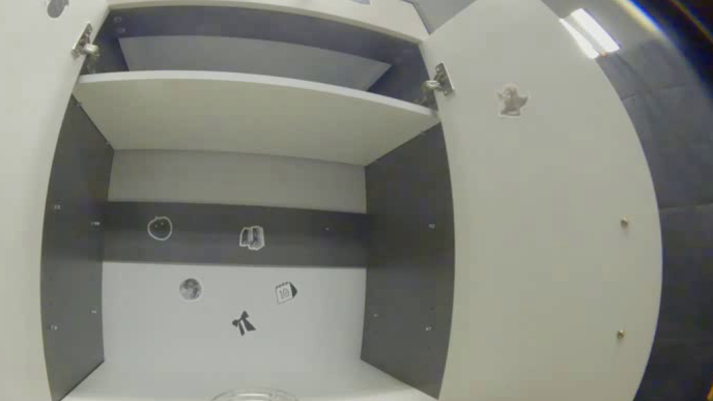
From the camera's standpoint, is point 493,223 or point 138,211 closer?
point 493,223

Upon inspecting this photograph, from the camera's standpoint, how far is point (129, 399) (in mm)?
273

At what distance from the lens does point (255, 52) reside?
0.516m

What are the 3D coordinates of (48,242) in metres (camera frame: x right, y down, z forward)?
(-0.314, 0.035, 0.231)

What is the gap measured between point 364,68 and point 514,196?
1.319 feet

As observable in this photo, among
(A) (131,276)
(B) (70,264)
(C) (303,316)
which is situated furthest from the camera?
(C) (303,316)

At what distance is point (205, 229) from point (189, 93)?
28.7 centimetres

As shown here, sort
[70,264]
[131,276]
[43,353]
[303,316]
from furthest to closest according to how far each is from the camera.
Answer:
[303,316] > [131,276] > [70,264] > [43,353]

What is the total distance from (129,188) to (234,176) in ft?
0.658

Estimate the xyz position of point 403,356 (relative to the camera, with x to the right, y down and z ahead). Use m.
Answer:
(0.091, 0.274, 0.478)

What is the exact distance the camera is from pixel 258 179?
608mm

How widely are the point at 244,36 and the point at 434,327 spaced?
1.899ft

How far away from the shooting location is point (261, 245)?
1.904ft

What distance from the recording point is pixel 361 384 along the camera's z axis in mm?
452

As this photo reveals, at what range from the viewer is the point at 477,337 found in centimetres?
34.6

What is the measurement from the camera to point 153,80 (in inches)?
12.76

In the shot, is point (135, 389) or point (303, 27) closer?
point (135, 389)

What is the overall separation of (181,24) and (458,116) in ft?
1.406

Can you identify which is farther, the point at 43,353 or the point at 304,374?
the point at 304,374

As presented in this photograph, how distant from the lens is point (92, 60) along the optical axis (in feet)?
0.956

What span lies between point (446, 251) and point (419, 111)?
22.4 centimetres

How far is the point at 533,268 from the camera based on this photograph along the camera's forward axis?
0.300 m

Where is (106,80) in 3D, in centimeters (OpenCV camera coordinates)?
(-27.8, -18.7, 29.5)
